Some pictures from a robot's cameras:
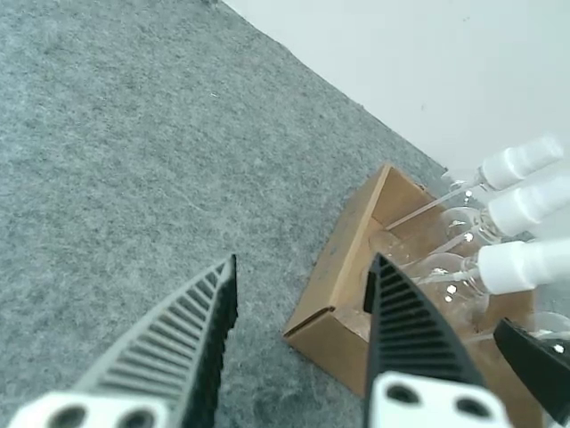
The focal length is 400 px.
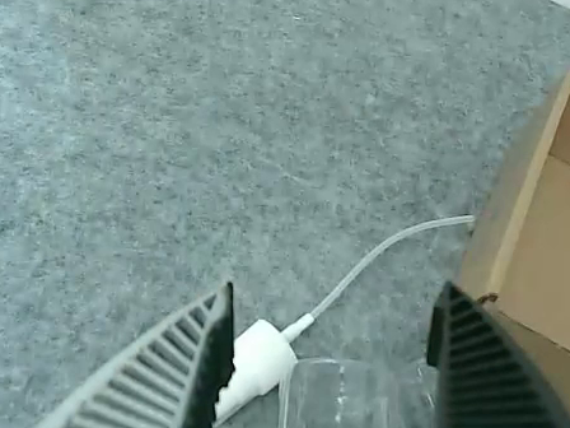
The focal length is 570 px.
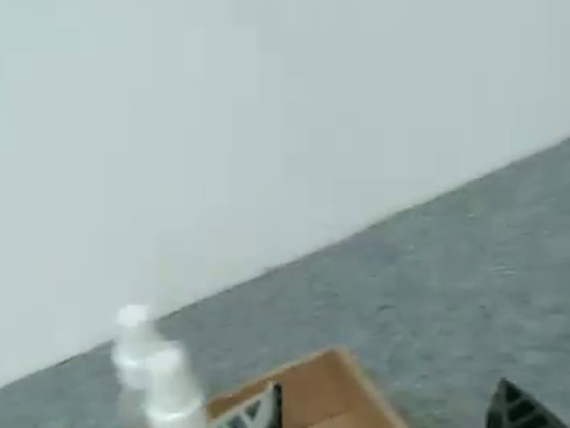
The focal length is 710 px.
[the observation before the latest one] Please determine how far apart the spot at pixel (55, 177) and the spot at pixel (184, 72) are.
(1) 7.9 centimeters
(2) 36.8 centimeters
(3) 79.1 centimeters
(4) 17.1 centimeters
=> (1) 7.9 centimeters
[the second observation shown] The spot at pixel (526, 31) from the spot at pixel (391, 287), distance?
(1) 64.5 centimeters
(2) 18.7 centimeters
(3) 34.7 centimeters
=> (2) 18.7 centimeters
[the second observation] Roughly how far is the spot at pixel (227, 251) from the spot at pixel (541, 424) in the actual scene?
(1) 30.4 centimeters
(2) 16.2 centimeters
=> (2) 16.2 centimeters
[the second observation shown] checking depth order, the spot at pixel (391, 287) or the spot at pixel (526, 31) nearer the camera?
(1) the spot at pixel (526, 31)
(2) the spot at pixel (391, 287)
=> (2) the spot at pixel (391, 287)
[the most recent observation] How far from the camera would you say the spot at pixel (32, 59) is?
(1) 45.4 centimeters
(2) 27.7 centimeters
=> (1) 45.4 centimeters
